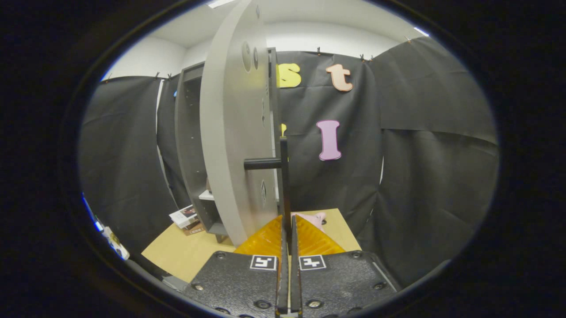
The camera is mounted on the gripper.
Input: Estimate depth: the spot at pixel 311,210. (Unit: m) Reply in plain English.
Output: In camera coordinates, the spot at pixel 311,210 has a depth of 1.059m.
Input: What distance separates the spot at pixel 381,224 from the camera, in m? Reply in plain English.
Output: The camera is separated from the spot at pixel 381,224 by 0.907m.
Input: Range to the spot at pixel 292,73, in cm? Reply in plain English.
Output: The depth of the spot at pixel 292,73 is 87.4cm.
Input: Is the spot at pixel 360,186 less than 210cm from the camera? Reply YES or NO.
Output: YES
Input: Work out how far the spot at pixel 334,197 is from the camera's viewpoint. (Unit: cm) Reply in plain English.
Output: The depth of the spot at pixel 334,197 is 103.4cm.
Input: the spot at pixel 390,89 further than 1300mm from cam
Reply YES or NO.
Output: NO
